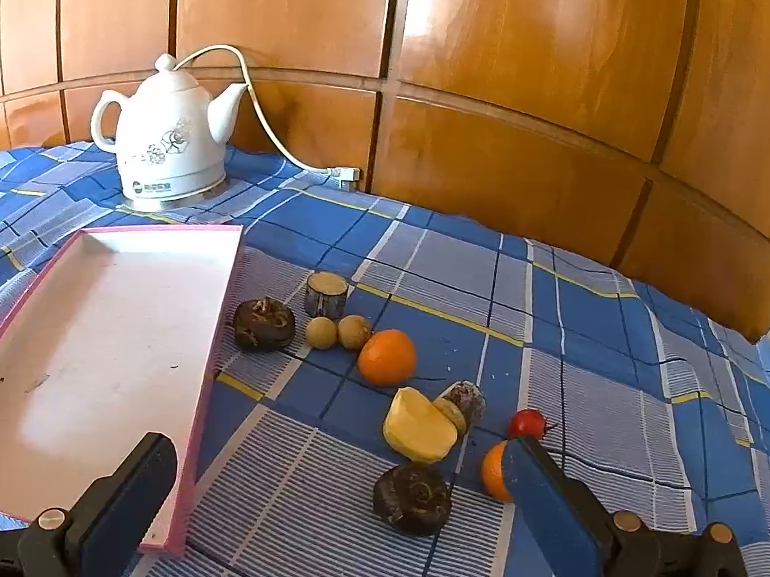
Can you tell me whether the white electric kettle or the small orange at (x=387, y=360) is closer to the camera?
The small orange

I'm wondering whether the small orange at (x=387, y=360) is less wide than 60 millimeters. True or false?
True

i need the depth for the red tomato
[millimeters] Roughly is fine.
240 millimeters

